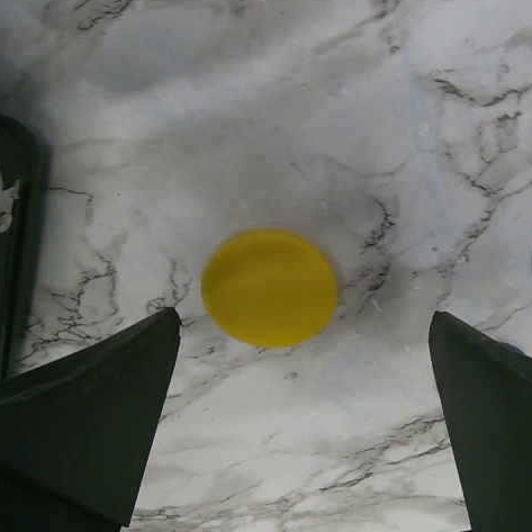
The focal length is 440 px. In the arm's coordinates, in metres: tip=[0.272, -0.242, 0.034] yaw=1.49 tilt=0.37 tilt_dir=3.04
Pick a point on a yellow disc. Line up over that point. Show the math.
Yellow disc: at (268, 281)
Spot straight below the gripper: (304, 296)
Gap right in the picture ≈ -0.013 m
Gap up in the picture ≈ 0.007 m
Picture right, in the arm's axes = (cos(yaw), sin(yaw)) = (cos(1.49), sin(1.49)) = (0.081, 0.997)
Picture up, in the arm's axes = (-sin(yaw), cos(yaw)) = (-0.997, 0.081)
Move = gap right · picture right + gap up · picture up = -0.013 · (0.081, 0.997) + 0.007 · (-0.997, 0.081) = (-0.008, -0.012) m
New position = tip + move = (0.272, -0.242) + (-0.008, -0.012) = (0.264, -0.254) m
Length of the move = √((-0.008)² + (-0.012)²) = 0.014 m
Lined up before the move (within 0.02 m)? 0.014 < 0.02, so yes
